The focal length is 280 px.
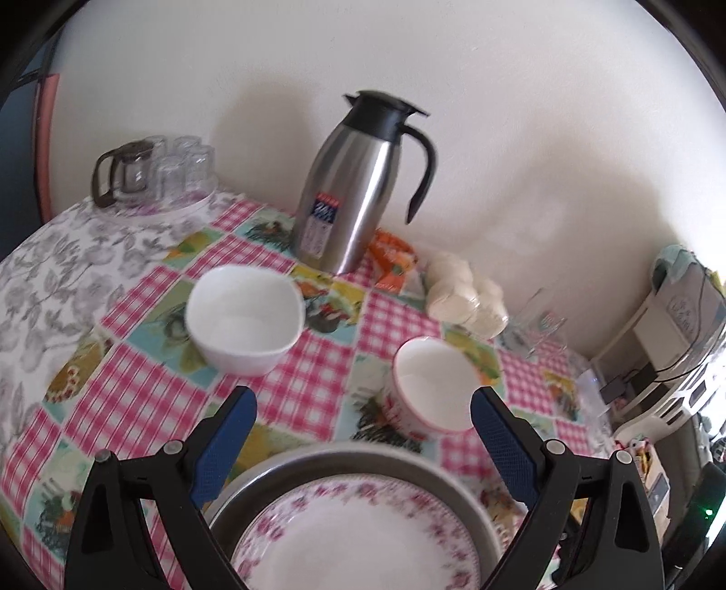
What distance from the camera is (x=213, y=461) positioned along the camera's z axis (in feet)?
0.223

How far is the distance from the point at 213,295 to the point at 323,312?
5.75 inches

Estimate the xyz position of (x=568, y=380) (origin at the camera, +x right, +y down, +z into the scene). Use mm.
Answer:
(451, 149, 471)

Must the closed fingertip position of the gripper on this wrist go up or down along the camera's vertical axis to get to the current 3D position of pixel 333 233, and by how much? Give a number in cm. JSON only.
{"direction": "up", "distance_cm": 14.5}

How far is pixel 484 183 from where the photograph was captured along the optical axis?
44.7 cm

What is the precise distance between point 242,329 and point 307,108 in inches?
16.37

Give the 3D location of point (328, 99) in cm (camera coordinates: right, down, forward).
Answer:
(-6.0, -38.5, 39.5)

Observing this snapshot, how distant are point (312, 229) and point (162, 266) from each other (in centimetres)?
22.2

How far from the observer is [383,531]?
6.69 inches

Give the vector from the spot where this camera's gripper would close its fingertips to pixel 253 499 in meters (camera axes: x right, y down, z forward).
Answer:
(-0.071, 0.088, 0.012)

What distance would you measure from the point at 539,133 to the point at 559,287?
0.358 meters

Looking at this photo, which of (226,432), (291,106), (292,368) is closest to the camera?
(226,432)

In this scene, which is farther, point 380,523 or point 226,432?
point 380,523

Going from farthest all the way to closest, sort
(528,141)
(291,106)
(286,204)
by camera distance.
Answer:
(286,204) > (291,106) > (528,141)

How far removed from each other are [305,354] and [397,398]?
0.390 ft

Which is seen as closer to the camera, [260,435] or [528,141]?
[260,435]

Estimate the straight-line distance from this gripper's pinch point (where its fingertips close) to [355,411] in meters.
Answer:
0.162

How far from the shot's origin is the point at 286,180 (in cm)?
50.5

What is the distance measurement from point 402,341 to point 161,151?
550 mm

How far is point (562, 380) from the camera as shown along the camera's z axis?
46.2 centimetres

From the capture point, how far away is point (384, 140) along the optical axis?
0.309 meters

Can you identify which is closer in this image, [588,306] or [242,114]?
[242,114]

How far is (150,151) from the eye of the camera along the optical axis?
1.073 feet

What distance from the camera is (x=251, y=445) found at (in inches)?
8.35

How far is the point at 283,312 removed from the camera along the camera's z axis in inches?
11.16

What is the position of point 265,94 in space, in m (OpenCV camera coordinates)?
(-0.187, -0.422, 0.394)

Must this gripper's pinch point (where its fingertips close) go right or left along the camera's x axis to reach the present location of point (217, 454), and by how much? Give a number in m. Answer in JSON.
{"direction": "left", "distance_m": 0.046}
